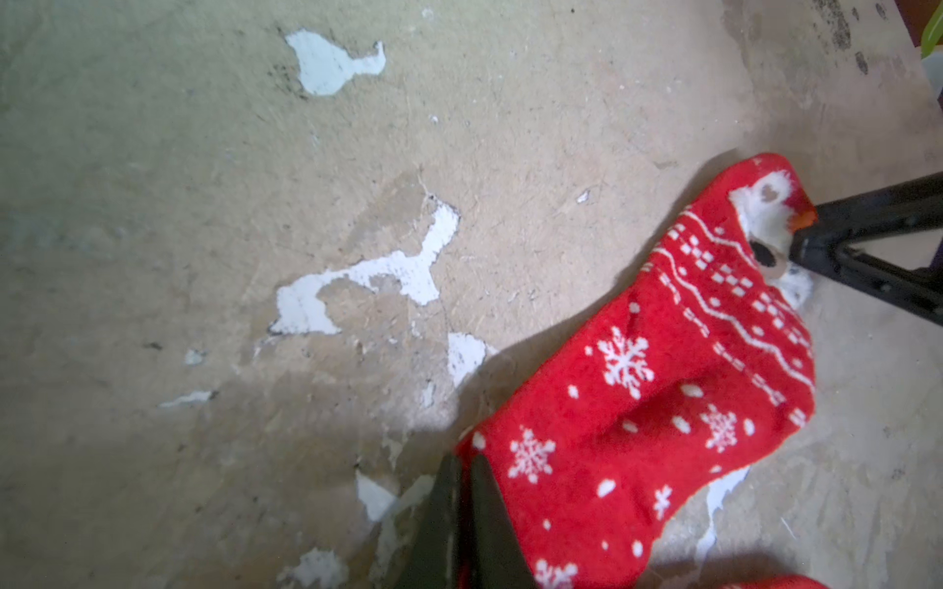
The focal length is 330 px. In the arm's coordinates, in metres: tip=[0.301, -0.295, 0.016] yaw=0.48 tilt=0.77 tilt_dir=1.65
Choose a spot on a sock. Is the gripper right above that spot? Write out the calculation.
Sock: at (673, 393)
Where the gripper would land: (462, 471)
Error right in the picture ≈ 0.073 m
Error up in the picture ≈ 0.021 m
Picture right, in the arm's axes = (cos(yaw), sin(yaw)) = (cos(0.48), sin(0.48)) = (0.887, 0.462)
Picture up, in the arm's axes = (-sin(yaw), cos(yaw)) = (-0.462, 0.887)
Move = error right × picture right + error up × picture up = 0.073 × (0.887, 0.462) + 0.021 × (-0.462, 0.887) = (0.055, 0.052) m
Target = tip + move = (0.301, -0.295) + (0.055, 0.052) = (0.356, -0.243) m
Distance to move = √(0.055² + 0.052²) = 0.076 m
Lined up (within 0.02 m)? 0.076 ≥ 0.02, so no
